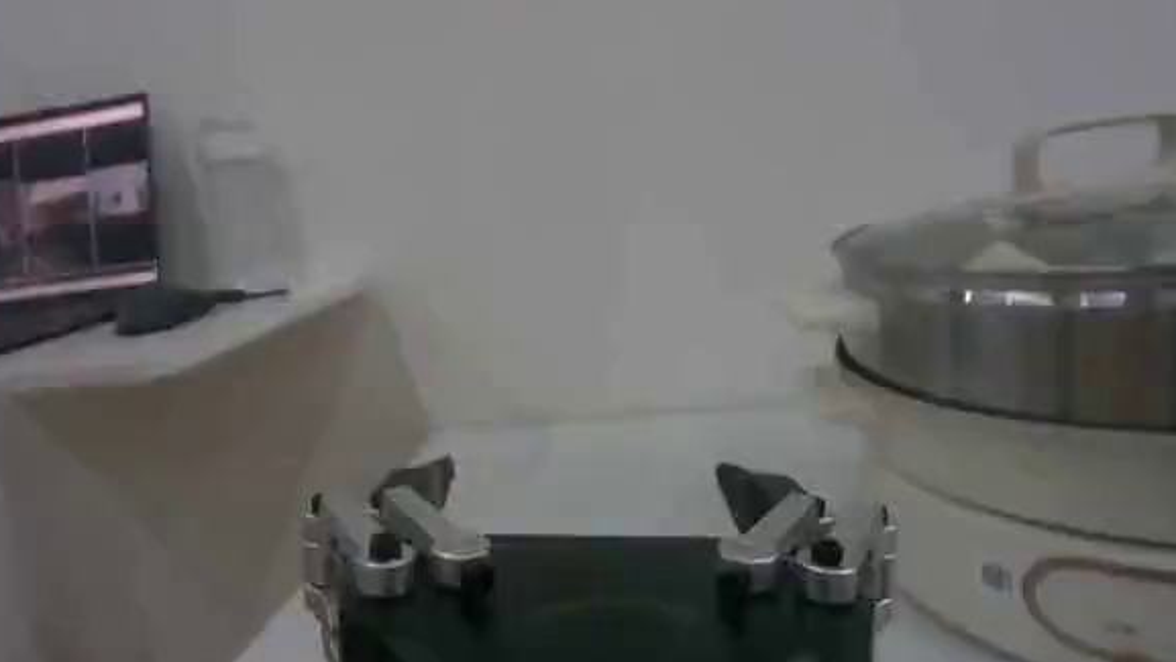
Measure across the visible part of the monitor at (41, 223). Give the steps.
Actual span: about 23.6 cm
Edges: (23, 115), (53, 293)
Span in pixels = sqrt((53 - 23)^2 + (293 - 115)^2) = 181 px
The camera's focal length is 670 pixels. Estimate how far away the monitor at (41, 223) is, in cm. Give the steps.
Distance = focal length * actual span / span in pixels = 670 * 23.6 / 181 = 87.4 cm
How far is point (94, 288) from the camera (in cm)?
84.4
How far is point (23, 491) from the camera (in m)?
1.031
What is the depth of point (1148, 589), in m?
0.305
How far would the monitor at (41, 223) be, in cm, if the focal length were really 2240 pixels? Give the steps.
Distance = focal length * actual span / span in pixels = 2240 * 23.6 / 181 = 292.1 cm
